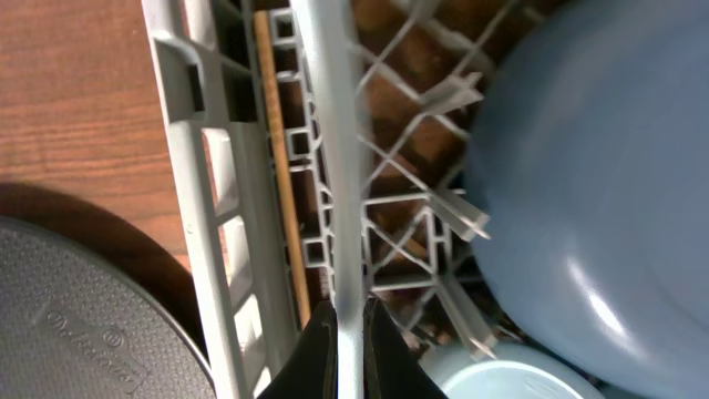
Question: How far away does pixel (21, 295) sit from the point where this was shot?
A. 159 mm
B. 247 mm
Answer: B

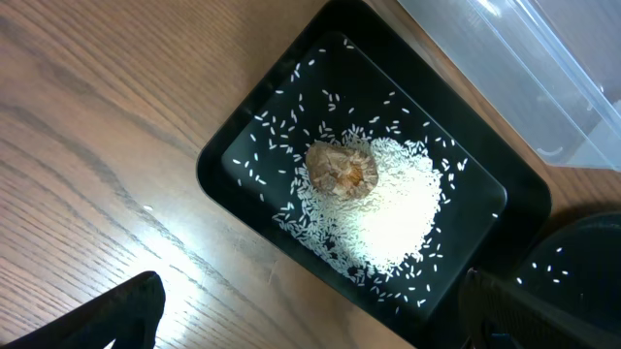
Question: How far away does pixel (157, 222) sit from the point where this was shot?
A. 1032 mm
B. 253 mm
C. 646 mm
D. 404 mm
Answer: B

